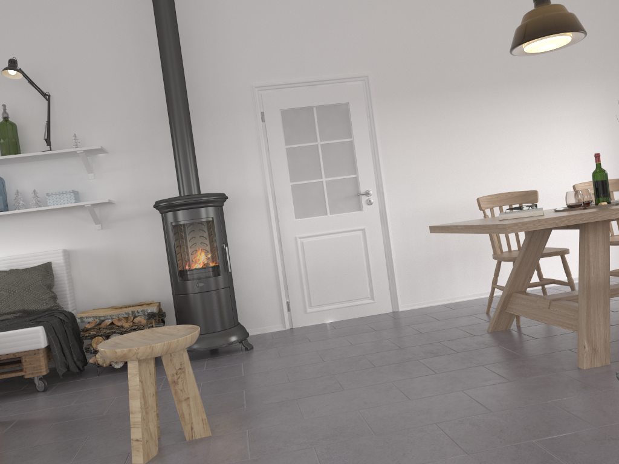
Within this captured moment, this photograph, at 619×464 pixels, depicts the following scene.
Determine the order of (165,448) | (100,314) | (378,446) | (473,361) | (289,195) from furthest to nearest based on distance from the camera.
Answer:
(289,195) > (100,314) > (473,361) > (165,448) > (378,446)

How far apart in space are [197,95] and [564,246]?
11.6 feet

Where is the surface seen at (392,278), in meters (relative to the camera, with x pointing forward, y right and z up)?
(4.68, 0.73, -0.41)

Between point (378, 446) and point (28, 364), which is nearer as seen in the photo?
point (378, 446)

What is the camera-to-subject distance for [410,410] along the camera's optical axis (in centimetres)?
235

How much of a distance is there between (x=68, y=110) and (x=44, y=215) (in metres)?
0.86

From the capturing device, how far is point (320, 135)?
4.60 meters

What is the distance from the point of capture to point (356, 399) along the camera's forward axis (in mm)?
2592

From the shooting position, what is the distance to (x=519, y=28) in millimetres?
3054

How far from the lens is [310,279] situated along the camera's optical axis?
4.57 metres

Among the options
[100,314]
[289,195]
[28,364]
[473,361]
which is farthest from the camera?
[289,195]

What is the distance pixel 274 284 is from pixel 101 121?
1.93 meters

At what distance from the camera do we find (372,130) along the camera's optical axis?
15.3 ft

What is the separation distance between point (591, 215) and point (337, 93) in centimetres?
256

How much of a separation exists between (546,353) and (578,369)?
1.06 feet

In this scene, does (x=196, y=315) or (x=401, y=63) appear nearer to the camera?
(x=196, y=315)

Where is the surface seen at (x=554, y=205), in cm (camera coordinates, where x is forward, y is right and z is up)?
(488, 223, 24)

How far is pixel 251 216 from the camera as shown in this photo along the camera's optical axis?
4495mm

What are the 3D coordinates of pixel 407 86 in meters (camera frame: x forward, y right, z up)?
(4.69, 0.85, 1.27)

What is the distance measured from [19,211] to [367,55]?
3.06m

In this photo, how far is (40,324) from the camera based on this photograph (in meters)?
3.60

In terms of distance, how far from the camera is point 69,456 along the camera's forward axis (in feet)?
7.71

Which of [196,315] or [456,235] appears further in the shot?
[456,235]
